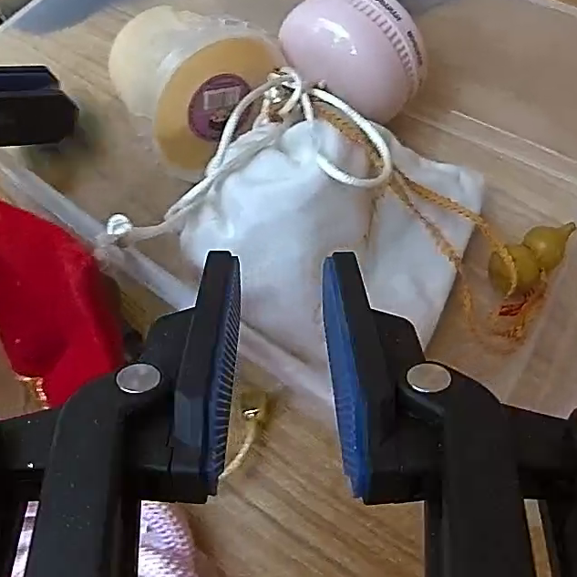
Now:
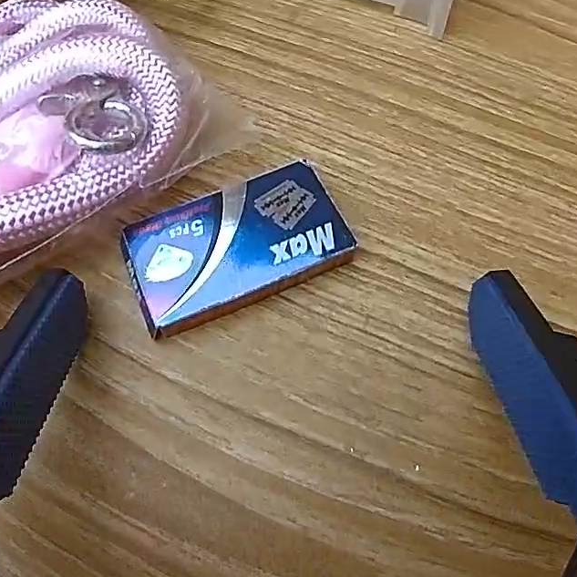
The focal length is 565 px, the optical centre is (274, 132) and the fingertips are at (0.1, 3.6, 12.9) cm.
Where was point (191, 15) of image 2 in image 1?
[241, 467]
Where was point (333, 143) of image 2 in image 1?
out of view
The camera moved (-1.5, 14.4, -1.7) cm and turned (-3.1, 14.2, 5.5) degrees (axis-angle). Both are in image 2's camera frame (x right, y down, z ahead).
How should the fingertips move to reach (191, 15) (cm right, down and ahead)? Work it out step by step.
Match in image 1: (241, 467)
Lens distortion: too large to triangulate
Depth: about 18.4 cm
Right of the camera = (x - centre x) * depth / focal length = (191 - 274) * 18.4 / 565 = -2.7 cm
Down from the camera = (y - centre y) * depth / focal length = (15 - 132) * 18.4 / 565 = -3.8 cm
Offset = (right, down, depth) - fingertips = (-2.7, -3.8, 18.4) - (0.1, 3.6, 12.9) = (-2.8, -7.4, 5.5) cm
Is that point where the fingertips would close? no
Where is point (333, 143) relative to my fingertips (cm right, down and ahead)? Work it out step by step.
Match in image 1: out of view, so can't triangulate
Depth: about 14.9 cm
Right of the camera = (x - centre x) * depth / focal length = (333 - 274) * 14.9 / 565 = 1.6 cm
Down from the camera = (y - centre y) * depth / focal length = (143 - 132) * 14.9 / 565 = 0.3 cm
Offset = (right, down, depth) - fingertips = (1.6, 0.3, 14.9) - (0.1, 3.6, 12.9) = (1.5, -3.3, 2.0) cm
Is that point where the fingertips would close? no
